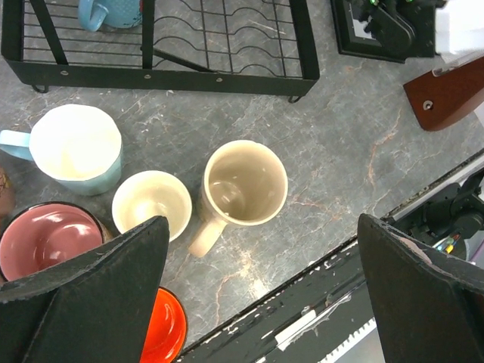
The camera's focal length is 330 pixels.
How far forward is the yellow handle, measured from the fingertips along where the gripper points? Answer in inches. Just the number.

3.7

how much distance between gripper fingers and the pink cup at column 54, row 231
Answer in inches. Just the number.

13.6

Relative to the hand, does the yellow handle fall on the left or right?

left

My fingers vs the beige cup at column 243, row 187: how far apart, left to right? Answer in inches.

left by 1.1

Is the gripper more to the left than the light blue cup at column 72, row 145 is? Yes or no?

No.

